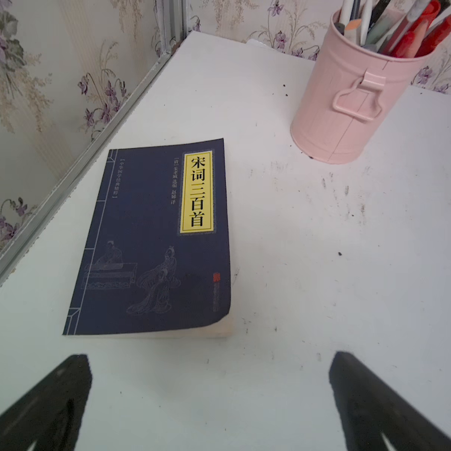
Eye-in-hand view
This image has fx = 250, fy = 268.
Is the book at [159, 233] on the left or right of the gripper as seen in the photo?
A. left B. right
A. left
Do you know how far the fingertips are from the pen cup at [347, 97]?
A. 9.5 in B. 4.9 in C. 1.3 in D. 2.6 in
A. 9.5 in
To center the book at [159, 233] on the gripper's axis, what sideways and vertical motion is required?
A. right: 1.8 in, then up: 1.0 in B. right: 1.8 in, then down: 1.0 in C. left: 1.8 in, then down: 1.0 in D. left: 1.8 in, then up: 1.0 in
C. left: 1.8 in, then down: 1.0 in
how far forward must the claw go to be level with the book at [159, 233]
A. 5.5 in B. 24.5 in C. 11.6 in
A. 5.5 in
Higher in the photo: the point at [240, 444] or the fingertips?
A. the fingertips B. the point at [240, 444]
A. the fingertips
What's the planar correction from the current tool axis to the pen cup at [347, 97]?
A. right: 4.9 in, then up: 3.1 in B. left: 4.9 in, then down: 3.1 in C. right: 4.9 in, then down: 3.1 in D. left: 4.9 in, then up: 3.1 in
A. right: 4.9 in, then up: 3.1 in
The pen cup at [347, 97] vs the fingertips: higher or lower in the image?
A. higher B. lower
A. higher
